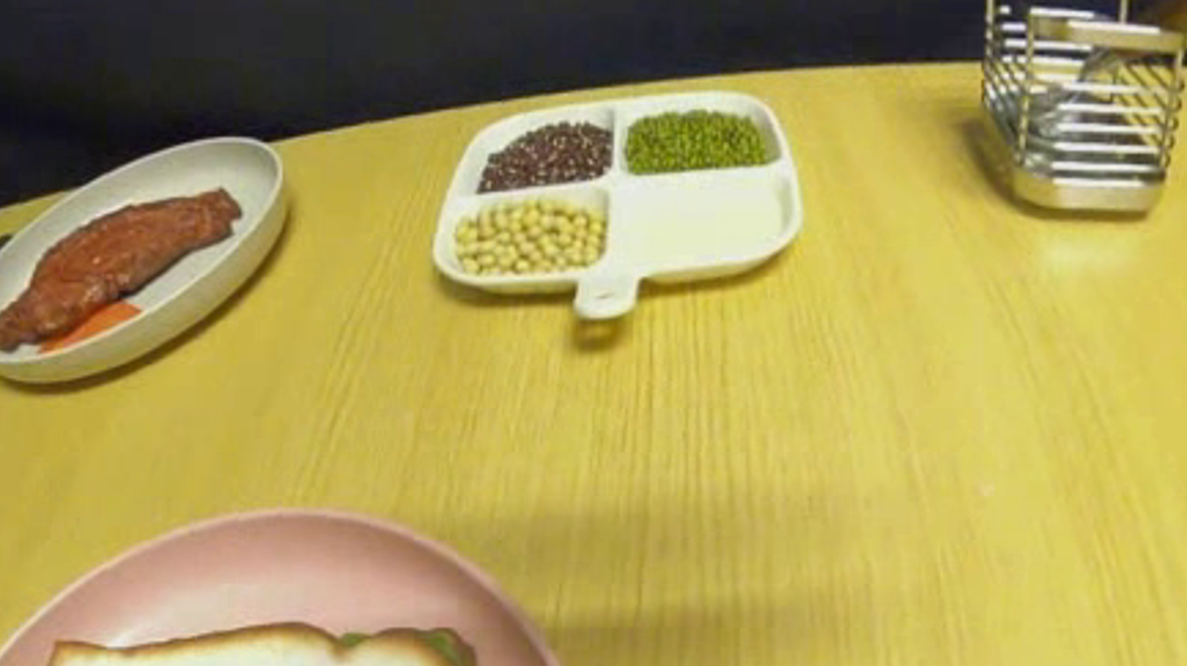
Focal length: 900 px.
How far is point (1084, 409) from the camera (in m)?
0.256
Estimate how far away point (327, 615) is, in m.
0.249
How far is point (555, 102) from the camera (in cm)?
47.9
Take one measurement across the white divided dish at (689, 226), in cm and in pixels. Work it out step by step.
True size ~ 16.0 cm
Edge pixels: (435, 234), (796, 180)
Apparent size = sqrt((796 - 435)**2 + (234 - 180)**2) = 365 px
